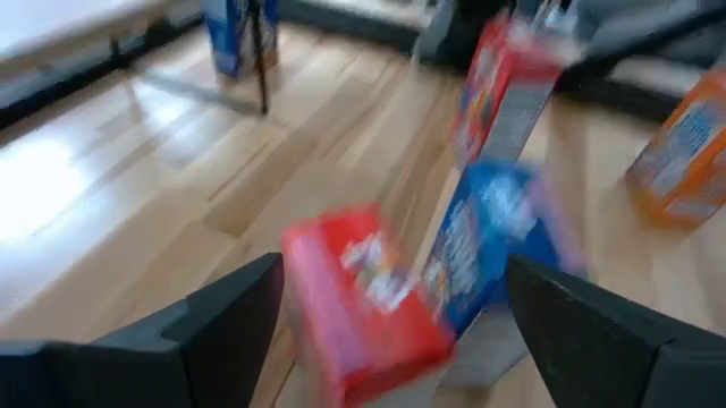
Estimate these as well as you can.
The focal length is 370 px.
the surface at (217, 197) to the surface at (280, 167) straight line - 0.07 m.
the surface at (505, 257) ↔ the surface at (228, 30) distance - 0.39 m.
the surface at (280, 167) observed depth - 0.35 m.
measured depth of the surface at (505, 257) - 0.15 m.
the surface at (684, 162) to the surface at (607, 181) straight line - 0.07 m.
